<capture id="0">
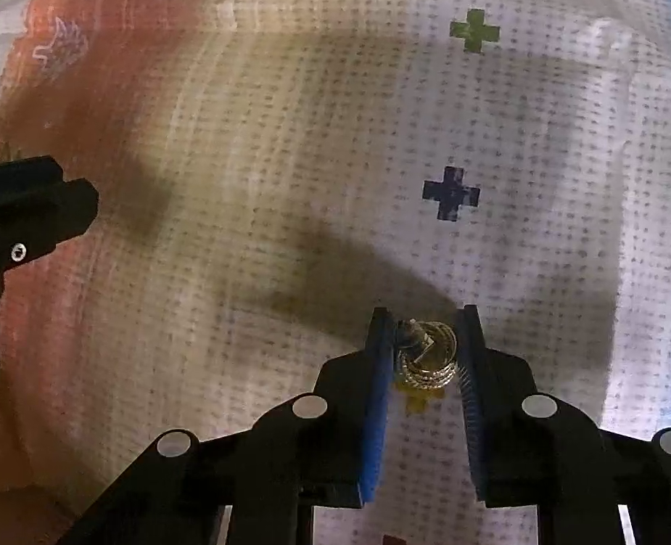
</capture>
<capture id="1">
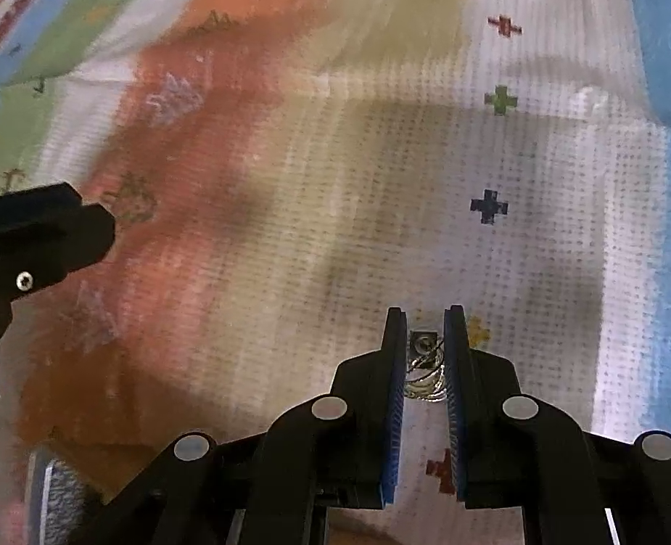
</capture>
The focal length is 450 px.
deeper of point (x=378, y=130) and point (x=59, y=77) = point (x=59, y=77)
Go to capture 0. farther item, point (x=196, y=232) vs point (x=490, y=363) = point (x=196, y=232)
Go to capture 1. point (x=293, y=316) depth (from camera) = 7.8 inches
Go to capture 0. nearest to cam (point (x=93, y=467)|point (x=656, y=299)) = point (x=656, y=299)
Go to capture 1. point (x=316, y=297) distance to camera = 7.8 inches
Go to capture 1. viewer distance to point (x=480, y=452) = 2.9 inches
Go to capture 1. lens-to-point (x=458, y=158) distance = 7.7 inches
